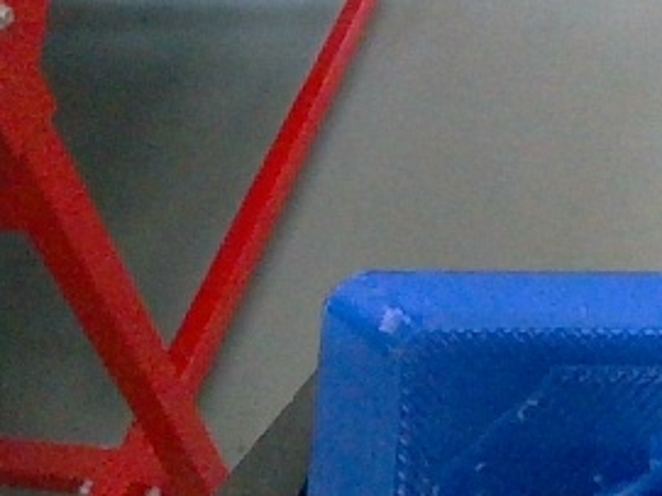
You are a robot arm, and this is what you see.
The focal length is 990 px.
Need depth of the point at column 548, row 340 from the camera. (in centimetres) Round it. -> ~7 cm.
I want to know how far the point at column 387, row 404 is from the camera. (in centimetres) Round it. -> ~7 cm.
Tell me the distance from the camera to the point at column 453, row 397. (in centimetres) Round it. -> ~7 cm.
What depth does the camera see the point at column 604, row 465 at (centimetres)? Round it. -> ~6 cm.
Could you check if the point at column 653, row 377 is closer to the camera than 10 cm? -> Yes.
